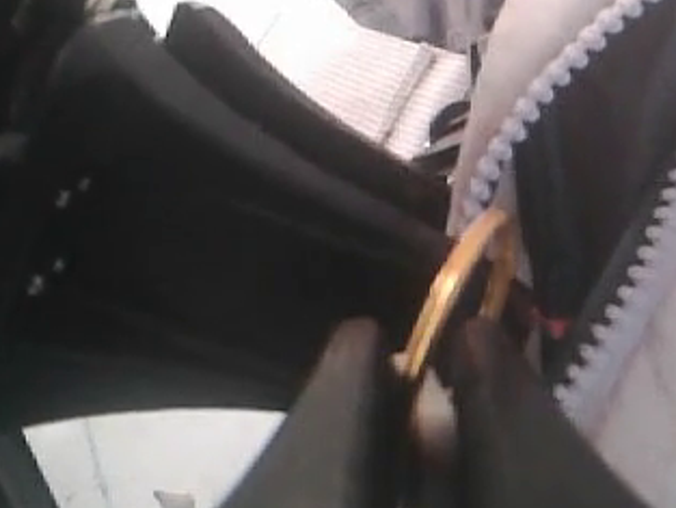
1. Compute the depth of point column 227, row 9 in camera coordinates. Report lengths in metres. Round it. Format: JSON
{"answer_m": 0.41}
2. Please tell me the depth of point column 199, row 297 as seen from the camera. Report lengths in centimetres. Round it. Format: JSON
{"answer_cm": 16}
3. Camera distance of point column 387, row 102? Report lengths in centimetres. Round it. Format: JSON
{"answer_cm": 33}
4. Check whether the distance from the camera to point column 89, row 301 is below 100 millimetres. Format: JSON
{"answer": false}
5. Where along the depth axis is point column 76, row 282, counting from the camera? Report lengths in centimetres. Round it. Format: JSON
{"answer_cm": 15}
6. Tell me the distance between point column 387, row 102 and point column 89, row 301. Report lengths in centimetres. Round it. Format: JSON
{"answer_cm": 19}
